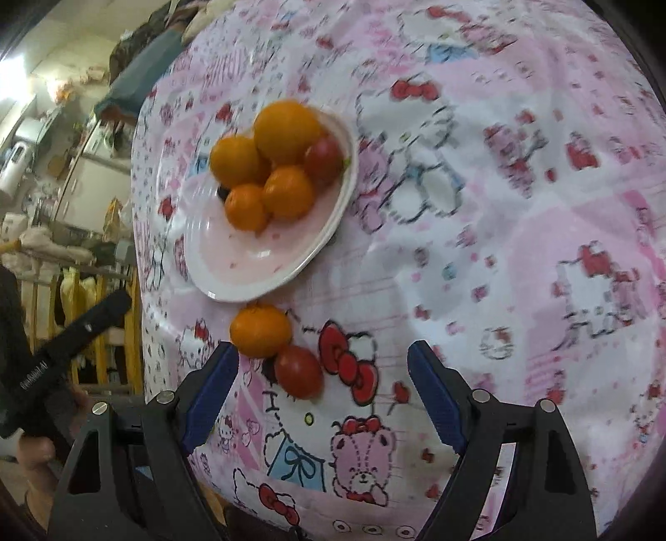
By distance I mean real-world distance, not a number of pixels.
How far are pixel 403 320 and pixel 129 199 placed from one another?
7.027ft

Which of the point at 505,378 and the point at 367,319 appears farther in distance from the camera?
the point at 367,319

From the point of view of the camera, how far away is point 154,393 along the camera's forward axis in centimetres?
25.7

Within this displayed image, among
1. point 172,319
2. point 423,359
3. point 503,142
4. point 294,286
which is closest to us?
point 423,359

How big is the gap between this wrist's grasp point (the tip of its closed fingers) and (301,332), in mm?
56

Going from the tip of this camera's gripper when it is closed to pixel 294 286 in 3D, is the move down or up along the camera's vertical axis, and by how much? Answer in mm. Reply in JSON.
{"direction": "up", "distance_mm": 30}

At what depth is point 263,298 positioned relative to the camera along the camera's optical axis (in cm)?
20.7

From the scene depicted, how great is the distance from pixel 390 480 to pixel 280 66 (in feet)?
1.382

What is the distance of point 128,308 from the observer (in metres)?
0.137

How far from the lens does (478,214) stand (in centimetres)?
12.5

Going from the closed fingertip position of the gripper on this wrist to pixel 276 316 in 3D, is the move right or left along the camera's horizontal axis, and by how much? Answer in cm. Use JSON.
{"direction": "left", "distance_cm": 3.3}

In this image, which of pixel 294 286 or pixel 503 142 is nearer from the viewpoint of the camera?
pixel 503 142

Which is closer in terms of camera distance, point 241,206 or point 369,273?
point 369,273

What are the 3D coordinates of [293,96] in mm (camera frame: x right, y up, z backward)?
(-32, 197, -229)

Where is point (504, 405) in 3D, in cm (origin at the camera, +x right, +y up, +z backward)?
(6.0, -4.3, -6.2)

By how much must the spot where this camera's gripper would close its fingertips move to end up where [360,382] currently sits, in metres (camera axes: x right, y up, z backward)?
(0.022, -0.029, -0.020)

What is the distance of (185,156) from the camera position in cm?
32.1

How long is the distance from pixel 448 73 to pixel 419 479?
284 mm

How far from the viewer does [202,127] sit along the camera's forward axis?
0.326 metres

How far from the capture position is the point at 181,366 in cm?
23.8

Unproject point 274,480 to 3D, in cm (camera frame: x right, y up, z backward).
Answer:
(-3.8, -16.0, -15.3)

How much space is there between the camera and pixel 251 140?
8.01 inches

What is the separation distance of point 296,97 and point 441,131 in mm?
171

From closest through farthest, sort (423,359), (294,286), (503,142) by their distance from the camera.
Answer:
(423,359) → (503,142) → (294,286)

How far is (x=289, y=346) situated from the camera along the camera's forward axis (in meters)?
0.170

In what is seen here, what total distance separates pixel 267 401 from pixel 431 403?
0.141 meters

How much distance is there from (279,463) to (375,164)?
0.236 meters
